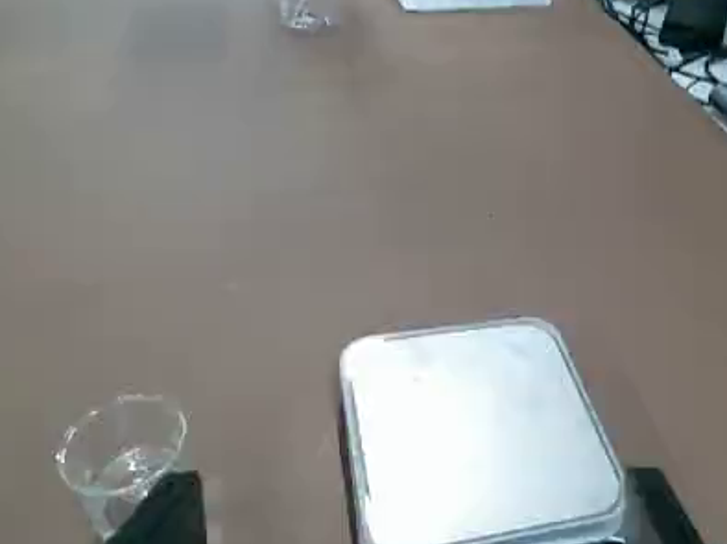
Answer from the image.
The Euclidean distance from the gripper fingertips to the balance at (484, 471) is 9 inches.
